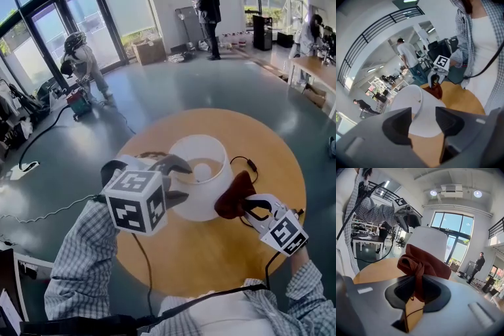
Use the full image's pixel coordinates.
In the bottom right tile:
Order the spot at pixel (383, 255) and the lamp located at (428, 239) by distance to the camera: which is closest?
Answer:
The lamp located at (428, 239) is closest.
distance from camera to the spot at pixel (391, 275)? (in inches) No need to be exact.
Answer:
The camera is 13 in from the spot at pixel (391, 275).
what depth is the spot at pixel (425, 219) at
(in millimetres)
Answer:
Looks like 4099 mm.
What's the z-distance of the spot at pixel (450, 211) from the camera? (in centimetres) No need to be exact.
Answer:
I'd estimate 296 cm.
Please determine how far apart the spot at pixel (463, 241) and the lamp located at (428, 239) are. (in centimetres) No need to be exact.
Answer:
~401 cm
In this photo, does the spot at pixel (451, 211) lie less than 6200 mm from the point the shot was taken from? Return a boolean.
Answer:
True
